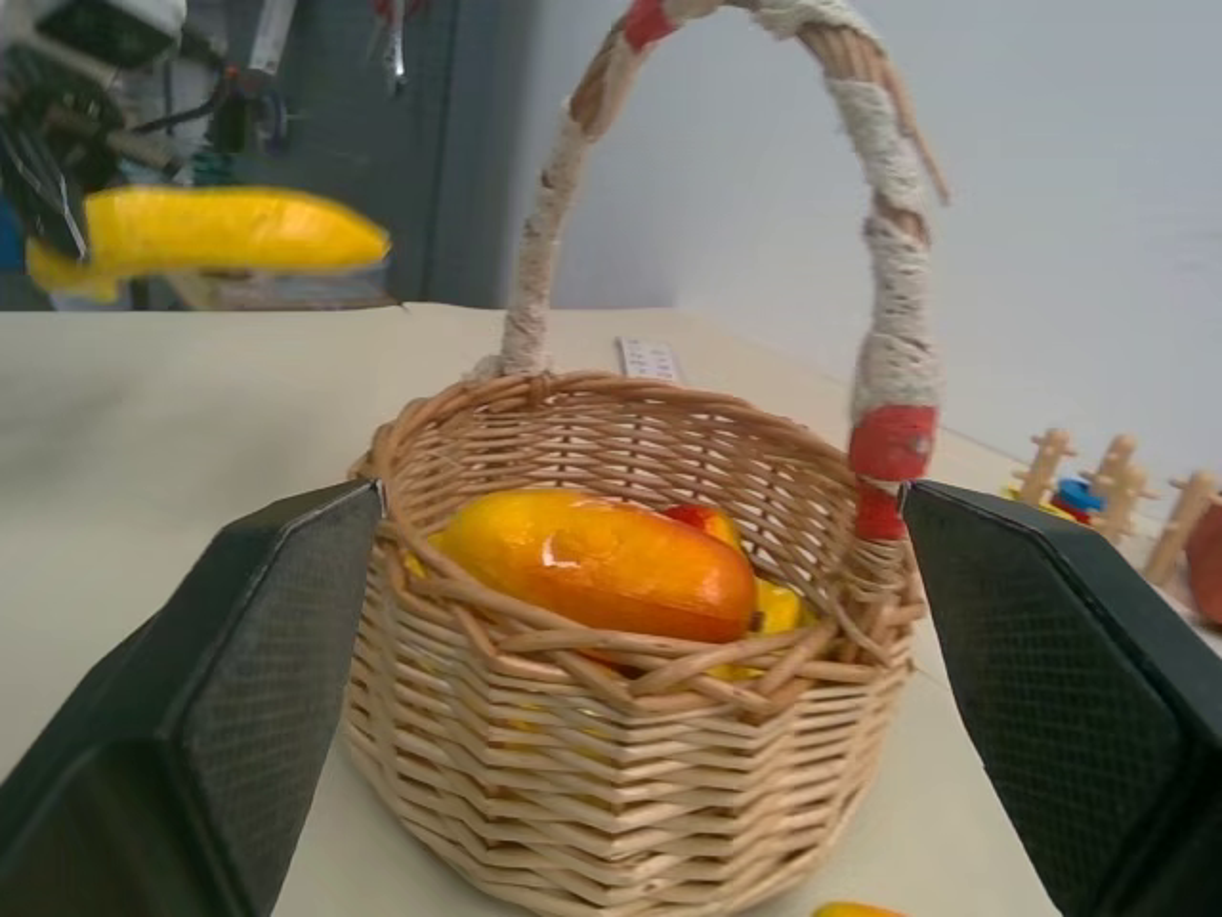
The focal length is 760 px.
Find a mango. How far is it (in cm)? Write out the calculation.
Position in the image: (600, 562)
Endpoints: (450, 522), (752, 604)
Size in the image = sqrt((752 - 450)**2 + (604 - 522)**2) = 313 px
Real size ~ 10.8 cm
Distance = focal length * real size / size in the image = 760 * 10.8 / 313 = 26.2 cm
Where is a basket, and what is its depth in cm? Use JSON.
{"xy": [642, 788], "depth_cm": 19.2}
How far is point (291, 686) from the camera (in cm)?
7.0
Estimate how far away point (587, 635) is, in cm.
18.5
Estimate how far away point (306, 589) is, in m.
0.07
